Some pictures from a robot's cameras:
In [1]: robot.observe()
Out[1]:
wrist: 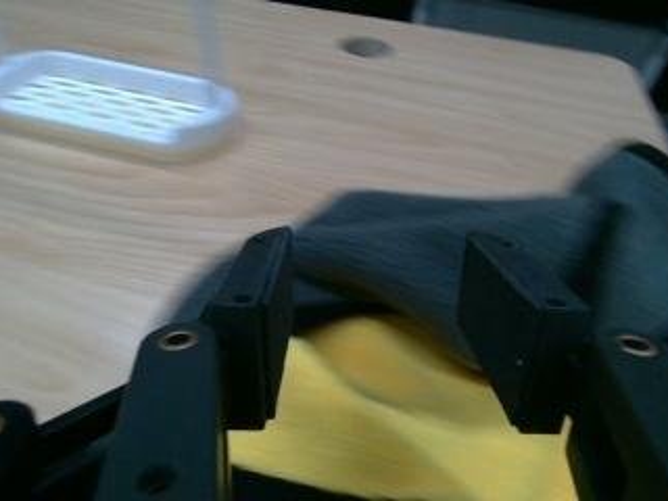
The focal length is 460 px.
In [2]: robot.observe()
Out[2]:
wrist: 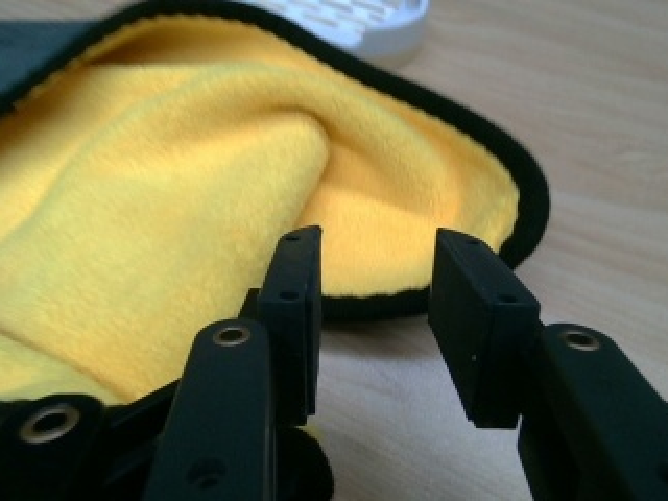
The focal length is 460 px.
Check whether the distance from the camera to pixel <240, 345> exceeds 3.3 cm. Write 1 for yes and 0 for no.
1
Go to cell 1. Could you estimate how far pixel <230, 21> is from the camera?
45.8 cm.
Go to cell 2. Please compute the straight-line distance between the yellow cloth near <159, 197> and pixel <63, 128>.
6.2 cm.
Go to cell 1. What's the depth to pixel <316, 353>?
16.6 cm.
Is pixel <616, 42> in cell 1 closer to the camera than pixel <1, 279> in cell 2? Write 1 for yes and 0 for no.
0
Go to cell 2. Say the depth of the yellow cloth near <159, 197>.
16.8 cm.
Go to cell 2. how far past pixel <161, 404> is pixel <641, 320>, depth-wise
9.2 cm.
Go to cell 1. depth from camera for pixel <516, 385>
7.9 cm.
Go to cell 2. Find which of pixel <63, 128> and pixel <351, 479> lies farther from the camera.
Pixel <63, 128>.
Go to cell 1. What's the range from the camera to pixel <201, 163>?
27.8 cm.
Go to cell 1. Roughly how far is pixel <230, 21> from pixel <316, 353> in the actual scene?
40.9 cm.
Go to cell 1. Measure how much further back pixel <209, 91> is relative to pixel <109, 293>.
9.5 cm.
